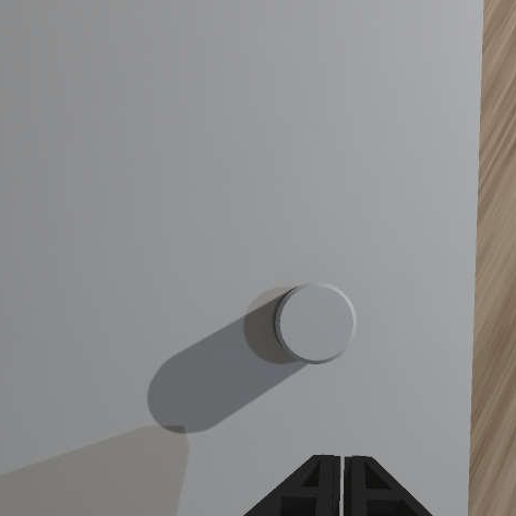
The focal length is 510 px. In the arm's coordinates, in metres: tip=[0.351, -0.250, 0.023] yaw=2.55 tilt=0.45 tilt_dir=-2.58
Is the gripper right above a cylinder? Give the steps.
Cylinder: at (314, 323)
Going straight down, the gripper lands at: (297, 395)
Error right in the image ≈ 0.003 m
Error up in the image ≈ 0.030 m
Image right, in the arm's axes = (cos(yaw), sin(yaw)) = (cos(2.55), sin(2.55)) = (-0.830, 0.558)
Image up, in the arm's axes = (-sin(yaw), cos(yaw)) = (-0.558, -0.830)
Move = error right * image right + error up * image up = 0.003 * (-0.830, 0.558) + 0.030 * (-0.558, -0.830) = (-0.019, -0.023) m
New position = tip + move = (0.351, -0.250) + (-0.019, -0.023) = (0.332, -0.273) m
Distance to move = sqrt((-0.019)^2 + (-0.023)^2) = 0.030 m
Lined up (within 0.02 m)? 0.030 >= 0.02, so no
